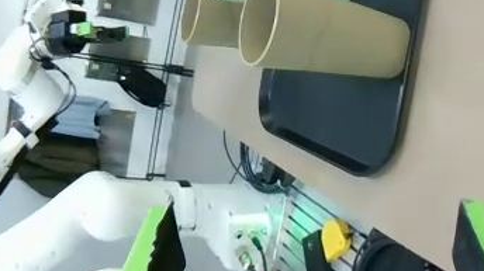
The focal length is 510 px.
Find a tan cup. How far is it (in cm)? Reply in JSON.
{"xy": [294, 28], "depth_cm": 43.2}
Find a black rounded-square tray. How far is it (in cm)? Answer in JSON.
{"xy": [338, 117], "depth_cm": 61.2}
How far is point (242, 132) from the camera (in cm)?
86.1
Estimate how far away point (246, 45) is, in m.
0.488
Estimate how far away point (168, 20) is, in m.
4.179
